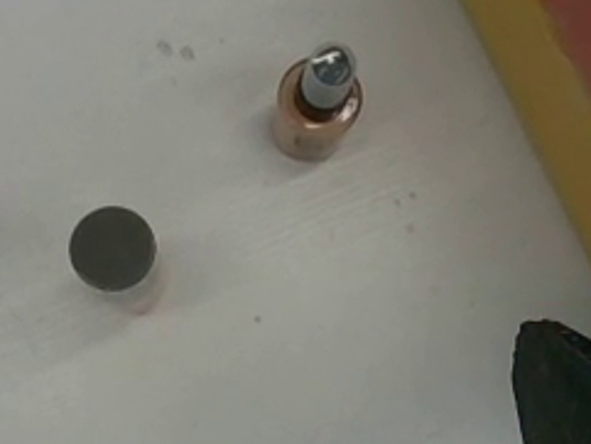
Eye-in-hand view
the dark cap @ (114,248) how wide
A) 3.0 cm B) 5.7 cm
A
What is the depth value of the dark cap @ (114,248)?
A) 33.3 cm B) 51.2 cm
A
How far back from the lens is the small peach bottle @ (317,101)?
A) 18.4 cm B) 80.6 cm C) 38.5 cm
C
